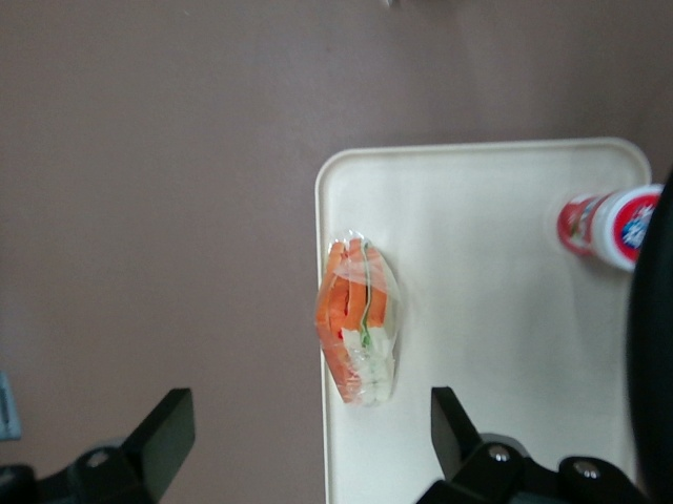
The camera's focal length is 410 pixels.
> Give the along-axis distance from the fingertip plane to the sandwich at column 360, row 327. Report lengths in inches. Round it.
about 5 inches
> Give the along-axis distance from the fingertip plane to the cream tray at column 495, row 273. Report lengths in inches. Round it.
about 8 inches
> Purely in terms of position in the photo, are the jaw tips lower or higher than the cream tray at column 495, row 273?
lower
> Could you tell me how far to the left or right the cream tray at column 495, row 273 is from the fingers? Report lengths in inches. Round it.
right: 6 inches
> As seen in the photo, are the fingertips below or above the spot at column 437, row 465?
above
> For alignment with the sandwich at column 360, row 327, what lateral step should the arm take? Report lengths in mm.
right: 22 millimetres
